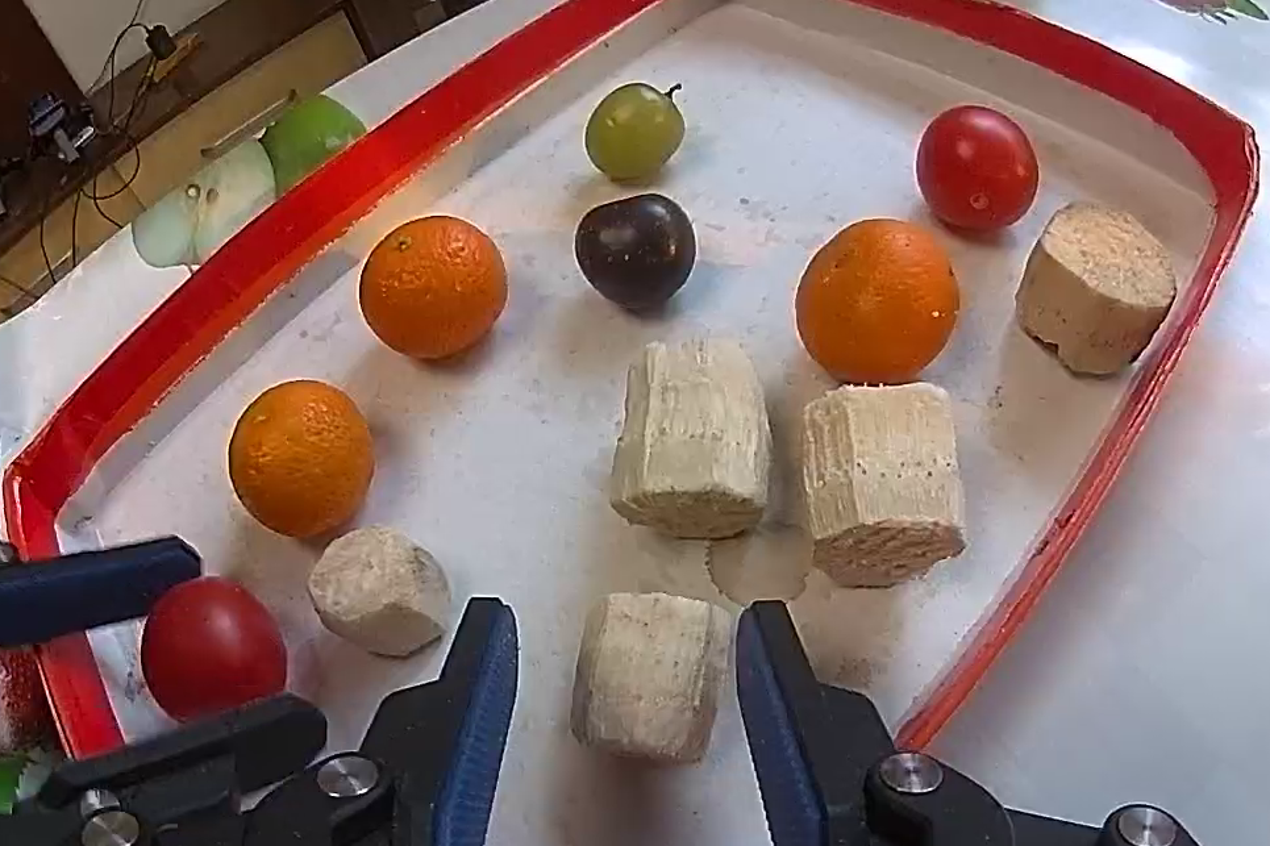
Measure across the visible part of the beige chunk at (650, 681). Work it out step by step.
Physical size ≈ 2.8 cm
Opposite edges: (635, 759), (668, 593)
Size in the image = sqrt((668 - 635)^2 + (759 - 593)^2) = 169 px
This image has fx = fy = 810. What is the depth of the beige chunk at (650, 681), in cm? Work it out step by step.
Depth = focal length * physical size / size in the image = 810 * 2.8 / 169 = 13.4 cm
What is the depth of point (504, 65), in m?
0.238
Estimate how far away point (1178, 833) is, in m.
0.062
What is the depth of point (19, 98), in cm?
142.6
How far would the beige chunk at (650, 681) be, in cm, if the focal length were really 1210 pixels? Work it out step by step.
Depth = focal length * physical size / size in the image = 1210 * 2.8 / 169 = 20.0 cm
